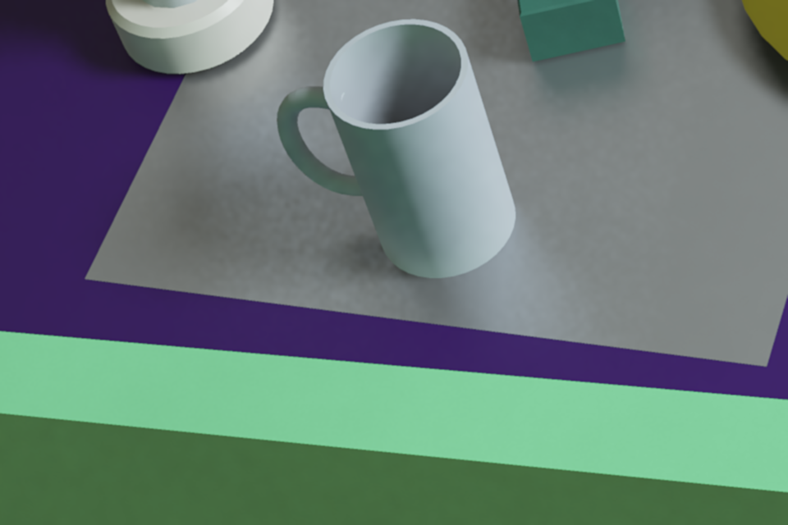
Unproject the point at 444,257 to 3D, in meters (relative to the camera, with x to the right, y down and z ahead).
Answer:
(0.024, -0.002, 1.156)

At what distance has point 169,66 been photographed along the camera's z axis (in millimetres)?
1290

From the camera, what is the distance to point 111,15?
129.3 cm

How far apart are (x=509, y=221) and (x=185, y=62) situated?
218 millimetres

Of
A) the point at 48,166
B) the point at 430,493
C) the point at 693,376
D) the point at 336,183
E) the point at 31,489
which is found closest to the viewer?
the point at 430,493

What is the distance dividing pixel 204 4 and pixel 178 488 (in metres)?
0.795

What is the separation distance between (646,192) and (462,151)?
0.354ft

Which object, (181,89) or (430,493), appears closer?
(430,493)

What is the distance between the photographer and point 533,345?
112.9 cm

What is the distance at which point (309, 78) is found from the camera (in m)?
1.274

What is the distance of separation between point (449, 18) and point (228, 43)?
11.6 centimetres

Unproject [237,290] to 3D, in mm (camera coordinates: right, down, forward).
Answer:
(-76, 14, 1193)

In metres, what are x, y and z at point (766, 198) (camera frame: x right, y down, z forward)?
(0.175, -0.030, 1.150)

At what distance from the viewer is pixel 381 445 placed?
0.471 metres

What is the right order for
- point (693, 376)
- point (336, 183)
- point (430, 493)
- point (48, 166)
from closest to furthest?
point (430, 493), point (693, 376), point (336, 183), point (48, 166)

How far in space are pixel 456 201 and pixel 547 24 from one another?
0.137 meters

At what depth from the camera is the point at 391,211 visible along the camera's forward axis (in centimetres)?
113.6

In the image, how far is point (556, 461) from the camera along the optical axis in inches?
18.05

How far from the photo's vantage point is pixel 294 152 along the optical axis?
3.831 feet

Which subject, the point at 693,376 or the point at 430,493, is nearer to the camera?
the point at 430,493

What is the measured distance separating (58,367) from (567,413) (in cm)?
10.9

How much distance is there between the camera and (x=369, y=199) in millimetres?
1143
